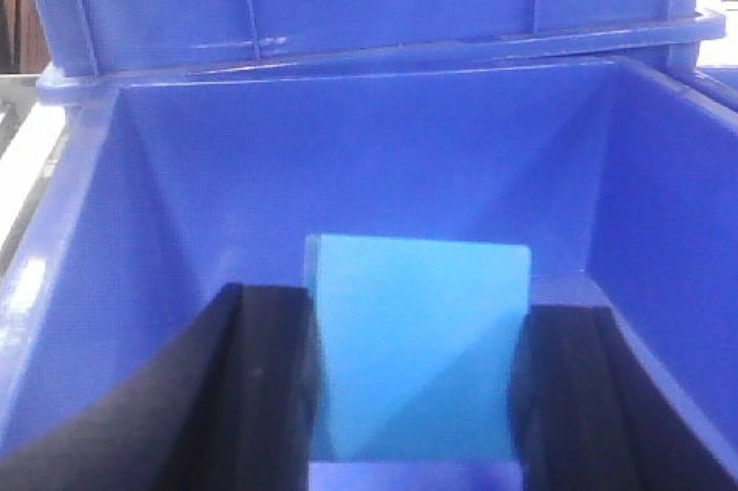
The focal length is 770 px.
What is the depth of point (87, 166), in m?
0.347
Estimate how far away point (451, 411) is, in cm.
11.6
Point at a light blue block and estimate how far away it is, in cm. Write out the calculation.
Location: (420, 318)
Edges: (418, 240), (418, 459)
Apparent span = 459 - 240 = 219 px
Physical span: about 3.3 cm
Distance = focal length * physical span / apparent span = 770 * 3.3 / 219 = 11.6 cm
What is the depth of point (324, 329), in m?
0.115
